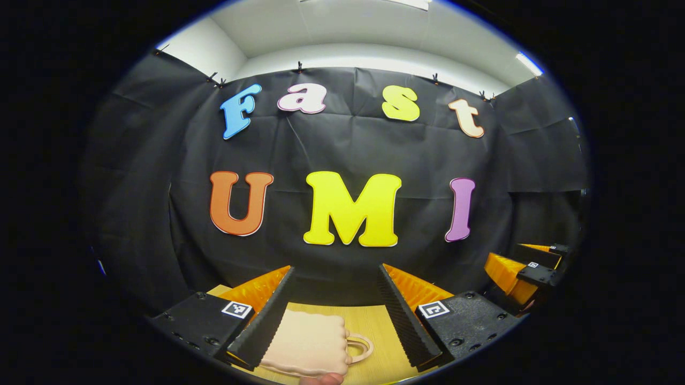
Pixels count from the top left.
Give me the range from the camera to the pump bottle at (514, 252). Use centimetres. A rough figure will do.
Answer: Not found
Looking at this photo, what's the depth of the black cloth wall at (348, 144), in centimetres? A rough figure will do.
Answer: 63
